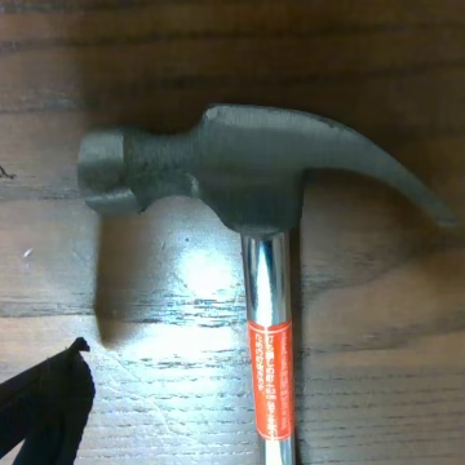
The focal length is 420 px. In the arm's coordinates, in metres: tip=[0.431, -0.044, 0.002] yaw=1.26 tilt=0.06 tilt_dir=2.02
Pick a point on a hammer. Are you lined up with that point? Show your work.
Hammer: at (235, 163)
Where the gripper would land: (287, 384)
Error right in the picture ≈ -0.008 m
Error up in the picture ≈ 0.052 m
Picture right, in the arm's axes = (cos(yaw), sin(yaw)) = (cos(1.26), sin(1.26)) = (0.306, 0.952)
Picture up, in the arm's axes = (-sin(yaw), cos(yaw)) = (-0.952, 0.306)
Move = error right × picture right + error up × picture up = -0.008 × (0.306, 0.952) + 0.052 × (-0.952, 0.306) = (-0.052, 0.008) m
New position = tip + move = (0.431, -0.044) + (-0.052, 0.008) = (0.379, -0.036) m
Length of the move = √((-0.052)² + 0.008²) = 0.053 m
Lined up (within 0.02 m)? 0.053 ≥ 0.02, so no
